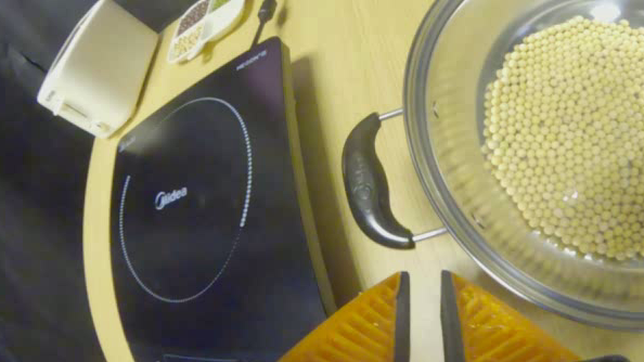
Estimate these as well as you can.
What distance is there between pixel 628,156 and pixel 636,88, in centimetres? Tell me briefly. The distance from pixel 628,156 to pixel 636,88 is 6.2 centimetres.
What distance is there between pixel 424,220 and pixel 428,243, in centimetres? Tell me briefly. The distance from pixel 424,220 to pixel 428,243 is 1.9 centimetres.
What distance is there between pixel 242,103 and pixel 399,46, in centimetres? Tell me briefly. The distance from pixel 242,103 to pixel 399,46 is 15.5 centimetres.
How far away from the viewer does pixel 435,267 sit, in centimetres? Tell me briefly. Relative to the camera, pixel 435,267 sits at a depth of 22.3 centimetres.
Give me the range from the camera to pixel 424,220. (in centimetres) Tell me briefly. Measured from the camera, pixel 424,220 is 23.8 centimetres away.
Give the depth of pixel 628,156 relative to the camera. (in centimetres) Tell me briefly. The z-distance from the camera to pixel 628,156 is 15.9 centimetres.
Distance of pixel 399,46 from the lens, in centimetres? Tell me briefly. Looking through the camera, pixel 399,46 is about 29.5 centimetres away.
